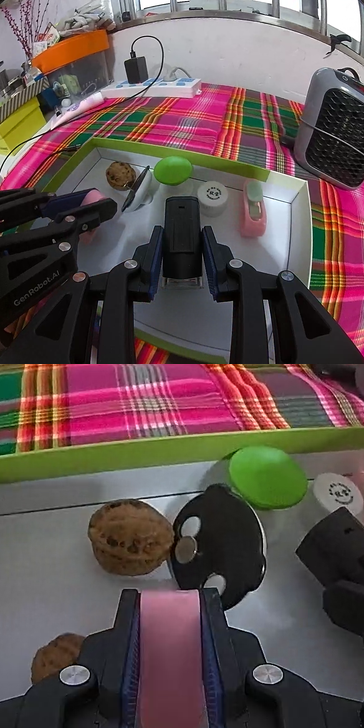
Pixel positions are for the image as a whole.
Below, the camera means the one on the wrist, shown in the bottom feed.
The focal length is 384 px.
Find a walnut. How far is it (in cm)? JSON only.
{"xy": [129, 536], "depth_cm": 13.4}
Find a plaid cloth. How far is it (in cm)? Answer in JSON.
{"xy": [107, 379], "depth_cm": 24.1}
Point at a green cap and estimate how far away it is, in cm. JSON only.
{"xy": [267, 469], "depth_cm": 15.1}
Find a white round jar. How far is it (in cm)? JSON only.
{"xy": [340, 494], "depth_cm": 16.2}
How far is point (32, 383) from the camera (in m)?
0.234
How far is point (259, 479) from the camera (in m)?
0.148
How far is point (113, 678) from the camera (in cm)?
7.8
